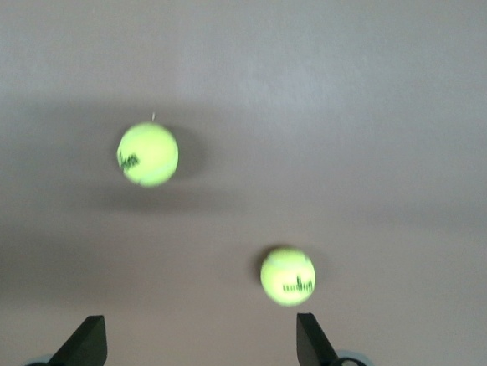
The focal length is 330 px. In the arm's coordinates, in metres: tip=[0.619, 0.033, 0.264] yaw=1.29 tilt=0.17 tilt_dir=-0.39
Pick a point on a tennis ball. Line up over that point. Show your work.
Tennis ball: at (147, 151)
Spot straight below the gripper: (216, 190)
Offset right in the image ~ -0.069 m
Offset up in the image ~ 0.059 m
Image right, in the arm's axes = (cos(yaw), sin(yaw)) = (cos(1.29), sin(1.29)) = (0.277, 0.961)
Image up, in the arm's axes = (-sin(yaw), cos(yaw)) = (-0.961, 0.277)
Move = offset right * image right + offset up * image up = -0.069 * (0.277, 0.961) + 0.059 * (-0.961, 0.277) = (-0.076, -0.050) m
Goal = tip + move = (0.619, 0.033) + (-0.076, -0.050) = (0.543, -0.017) m
Length of the move = sqrt((-0.076)**2 + (-0.050)**2) = 0.091 m
Lined up to begin with (within 0.02 m)? 0.091 >= 0.02, so no
